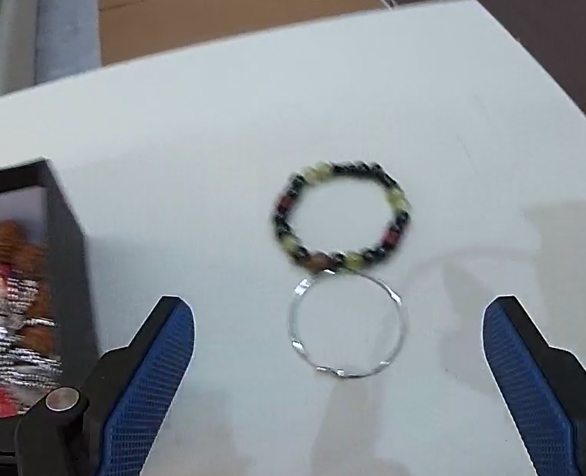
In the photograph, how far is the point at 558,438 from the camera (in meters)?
0.067

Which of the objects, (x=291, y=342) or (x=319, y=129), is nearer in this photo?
(x=291, y=342)

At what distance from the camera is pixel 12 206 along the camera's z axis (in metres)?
0.172

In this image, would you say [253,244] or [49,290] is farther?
[253,244]

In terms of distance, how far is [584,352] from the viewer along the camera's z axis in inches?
7.72

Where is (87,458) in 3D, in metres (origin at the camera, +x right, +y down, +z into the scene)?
(-0.035, 0.038, 0.068)

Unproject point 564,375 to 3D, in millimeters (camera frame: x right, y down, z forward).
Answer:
(51, 28, 78)

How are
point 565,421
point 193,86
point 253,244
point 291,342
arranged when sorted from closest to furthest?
point 565,421 → point 291,342 → point 253,244 → point 193,86

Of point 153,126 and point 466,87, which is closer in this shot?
point 153,126

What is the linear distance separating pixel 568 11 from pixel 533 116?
0.479 metres

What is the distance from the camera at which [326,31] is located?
0.969 ft

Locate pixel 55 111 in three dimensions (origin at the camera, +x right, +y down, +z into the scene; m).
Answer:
(-0.142, -0.070, 0.249)

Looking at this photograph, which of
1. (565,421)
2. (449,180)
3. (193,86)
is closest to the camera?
(565,421)

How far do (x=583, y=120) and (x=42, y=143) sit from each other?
0.338 m

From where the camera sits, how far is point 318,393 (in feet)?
0.616

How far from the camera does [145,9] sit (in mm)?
981

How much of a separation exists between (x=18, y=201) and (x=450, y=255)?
0.642ft

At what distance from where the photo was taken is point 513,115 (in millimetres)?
267

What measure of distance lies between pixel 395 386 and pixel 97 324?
13.0 centimetres

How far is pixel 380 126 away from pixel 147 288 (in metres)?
0.152

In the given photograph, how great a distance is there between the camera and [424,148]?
252mm

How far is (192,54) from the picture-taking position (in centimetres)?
27.8

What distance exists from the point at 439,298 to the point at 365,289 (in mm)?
35
